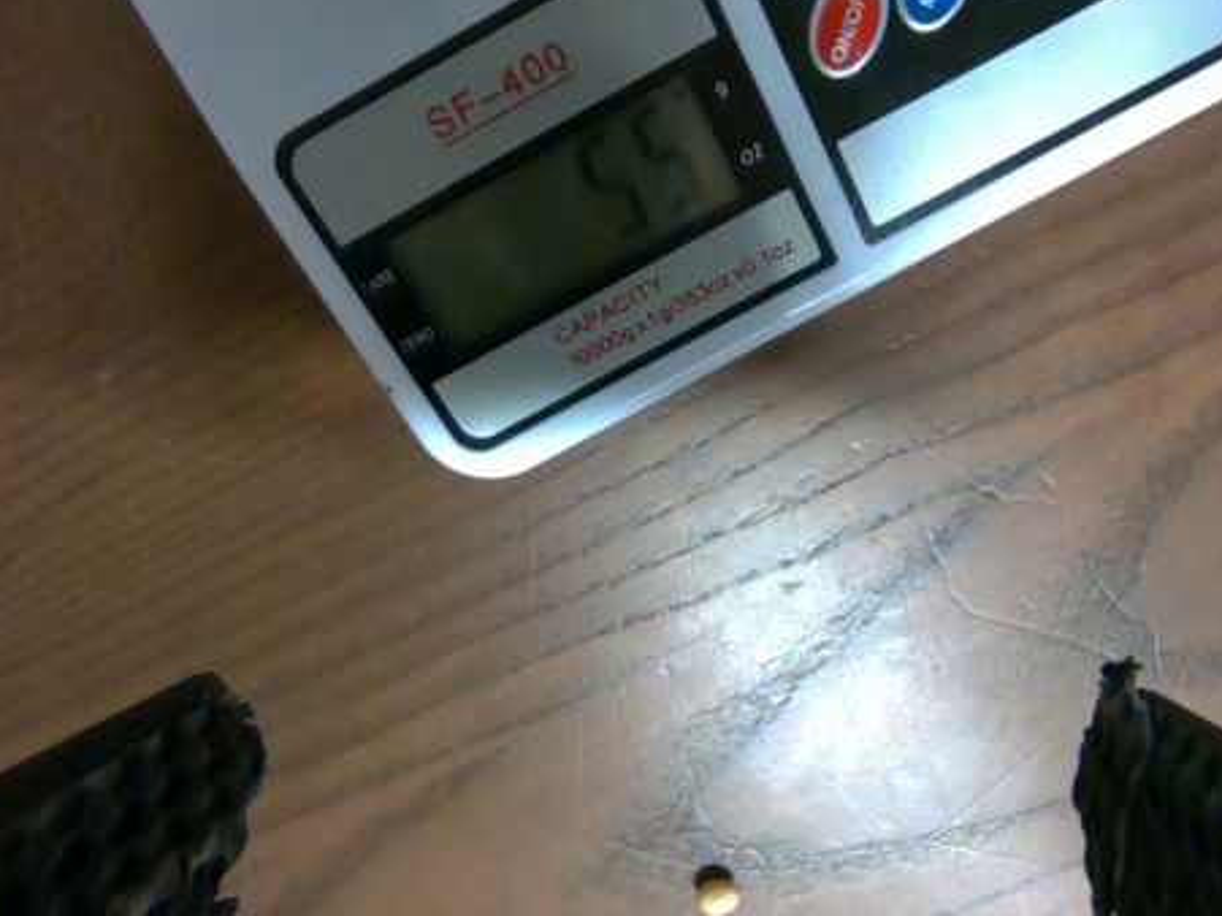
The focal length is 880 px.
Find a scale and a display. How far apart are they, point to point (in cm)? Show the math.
Scale: pixel (600, 147), depth ≈ 13.2 cm
Display: pixel (527, 242), depth ≈ 13.6 cm
Difference in the image plane ≈ 1.8 cm
Depth difference = 13.6 - 13.2 = 0.4 cm
Distance = √(difference in the image plane² + depth difference²) = √(1.8² + 0.4²) = 1.8 cm
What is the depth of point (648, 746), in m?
0.178
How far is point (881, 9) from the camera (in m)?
0.129
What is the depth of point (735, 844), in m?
0.184
